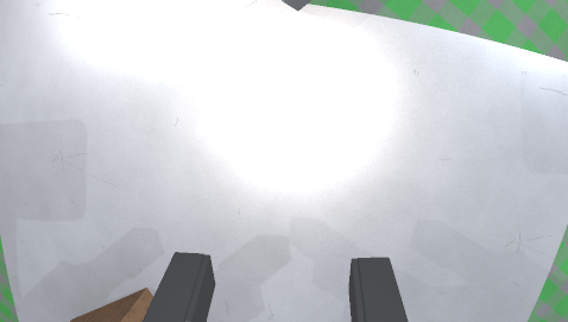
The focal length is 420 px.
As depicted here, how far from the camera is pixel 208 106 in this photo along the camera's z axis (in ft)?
0.541

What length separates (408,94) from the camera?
152 mm

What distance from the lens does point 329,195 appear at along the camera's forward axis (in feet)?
0.550

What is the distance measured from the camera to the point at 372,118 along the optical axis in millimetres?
157

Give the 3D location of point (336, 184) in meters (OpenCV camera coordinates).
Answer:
(0.021, 0.009, 0.166)

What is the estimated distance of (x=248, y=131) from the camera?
16.5 centimetres

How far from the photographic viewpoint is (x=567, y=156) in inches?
5.81

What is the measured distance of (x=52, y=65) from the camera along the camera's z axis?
0.560 feet

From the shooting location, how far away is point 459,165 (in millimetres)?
156

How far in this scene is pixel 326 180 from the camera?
0.166 m
